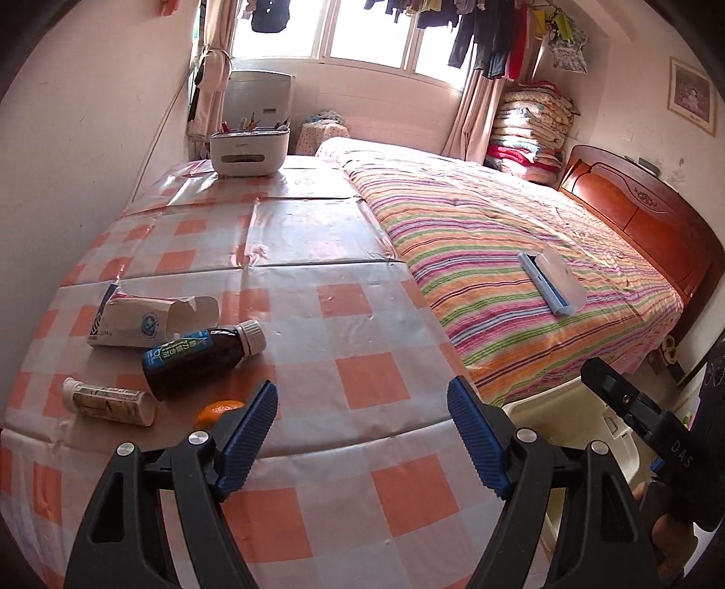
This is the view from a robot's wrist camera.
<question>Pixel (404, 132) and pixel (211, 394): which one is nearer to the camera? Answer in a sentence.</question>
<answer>Looking at pixel (404, 132) and pixel (211, 394), what sits nearer the lens is pixel (211, 394).</answer>
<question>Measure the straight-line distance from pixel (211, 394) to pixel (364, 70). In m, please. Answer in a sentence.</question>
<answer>A string stretched from pixel (211, 394) to pixel (364, 70) would measure 2.71 m.</answer>
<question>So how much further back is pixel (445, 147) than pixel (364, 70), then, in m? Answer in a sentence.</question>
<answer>The front-to-back separation from pixel (364, 70) back to pixel (445, 147) is 0.61 m.</answer>
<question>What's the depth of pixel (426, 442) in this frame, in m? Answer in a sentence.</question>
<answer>Pixel (426, 442) appears at a camera distance of 0.21 m.</answer>
